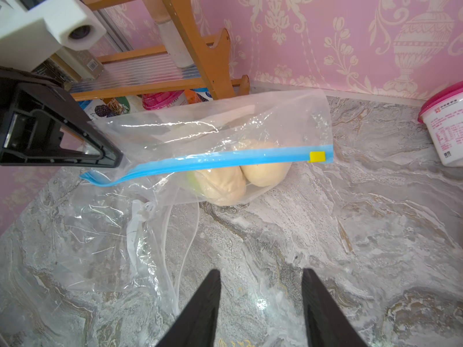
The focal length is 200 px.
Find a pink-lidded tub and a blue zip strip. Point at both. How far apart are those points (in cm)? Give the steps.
Pink-lidded tub: pixel (459, 125), depth ≈ 31.0 cm
Blue zip strip: pixel (222, 160), depth ≈ 17.6 cm
Offset in the image plane ≈ 35.8 cm
Depth offset = 31.0 - 17.6 = 13.4 cm
Distance = √(offset in the image plane² + depth offset²) = √(35.8² + 13.4²) = 38.2 cm
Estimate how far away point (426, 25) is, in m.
0.33
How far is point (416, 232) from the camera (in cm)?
31.0
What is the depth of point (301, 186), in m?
0.39
